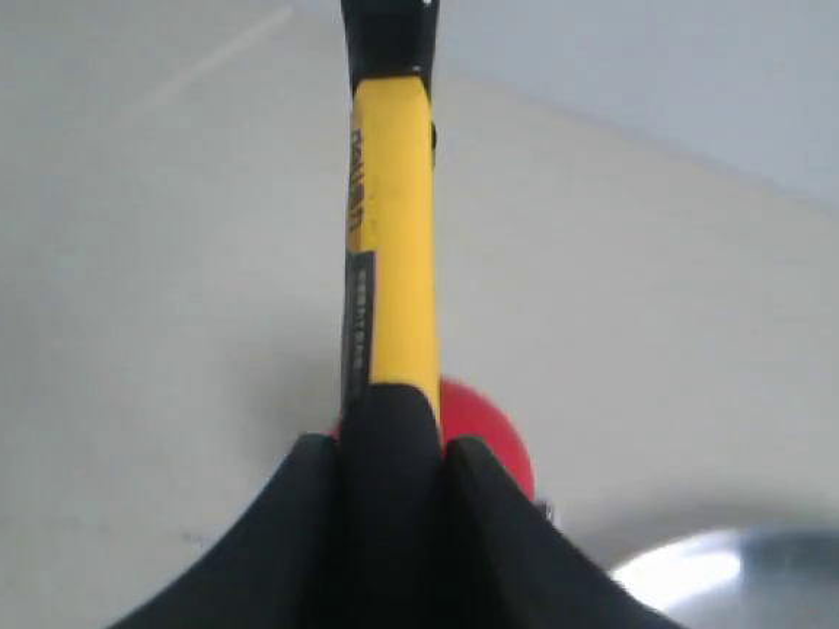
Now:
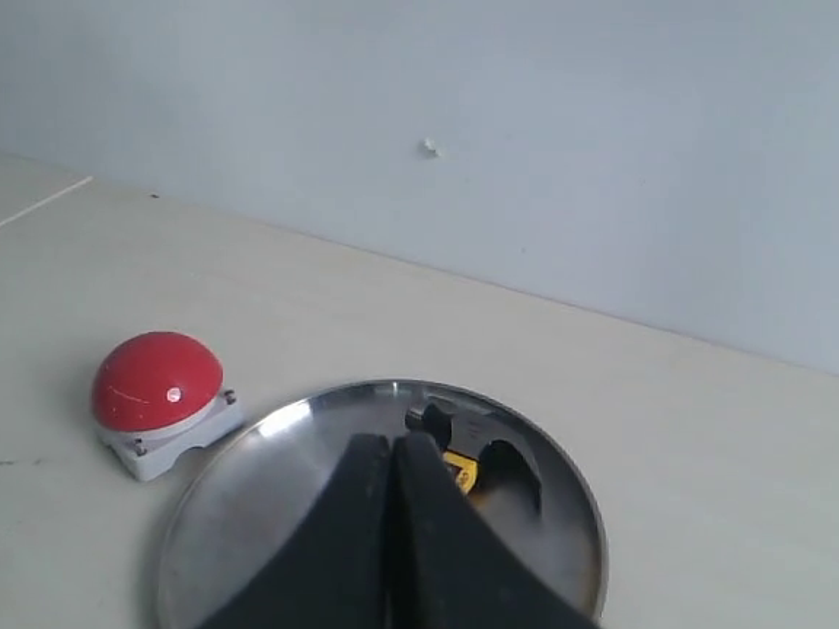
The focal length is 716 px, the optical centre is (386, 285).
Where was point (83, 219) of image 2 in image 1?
[287, 89]
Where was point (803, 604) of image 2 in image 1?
out of view
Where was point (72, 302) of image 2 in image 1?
[278, 229]
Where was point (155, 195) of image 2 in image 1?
hidden
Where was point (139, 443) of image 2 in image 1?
hidden
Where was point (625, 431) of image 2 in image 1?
out of view
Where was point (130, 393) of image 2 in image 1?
hidden
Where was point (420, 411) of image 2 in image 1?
out of view
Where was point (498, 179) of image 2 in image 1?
out of view
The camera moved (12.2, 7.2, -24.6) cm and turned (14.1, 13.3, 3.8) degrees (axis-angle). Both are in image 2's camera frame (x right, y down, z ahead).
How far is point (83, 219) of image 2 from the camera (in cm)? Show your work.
In image 1: (287, 89)
Lens distortion: small
With the camera's turn undone = (287, 89) rotated by (-14.1, -13.3, -3.8) degrees = (107, 277)
Disparity in y = 277 - 219 = 58 px
Pixels from centre = 277 - 285 = -8 px
Depth = (focal length · move down - pixels from centre · move ahead) / disparity = (716 · 7.2 - (-8) · (-24.6)) / 58 = (5155.2 - 196.8) / 58 = 4958.4 / 58 = 85.5 cm
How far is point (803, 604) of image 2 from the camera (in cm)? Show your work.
In image 1: out of view, so can't triangulate
Depth by eye ≈ 38.7 cm
